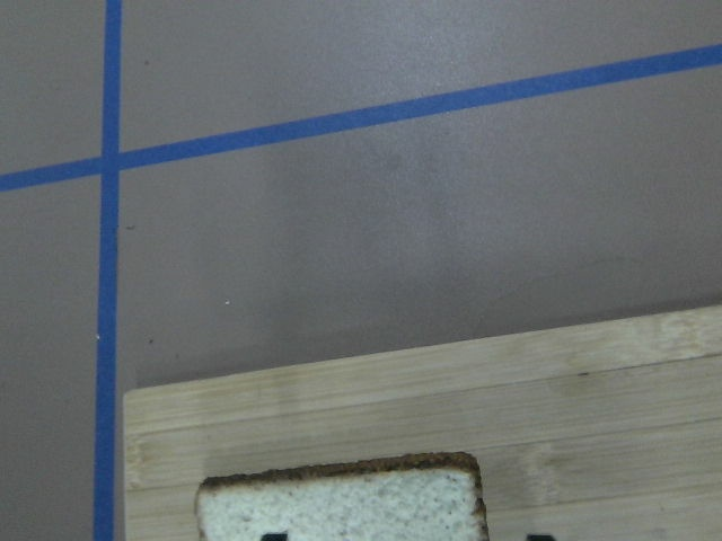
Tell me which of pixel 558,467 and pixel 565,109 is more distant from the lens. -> Pixel 565,109
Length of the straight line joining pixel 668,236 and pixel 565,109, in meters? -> 0.076 meters
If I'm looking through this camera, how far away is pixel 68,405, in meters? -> 0.253 meters
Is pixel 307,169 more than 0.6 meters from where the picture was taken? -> No
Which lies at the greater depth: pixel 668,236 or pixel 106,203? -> Pixel 106,203
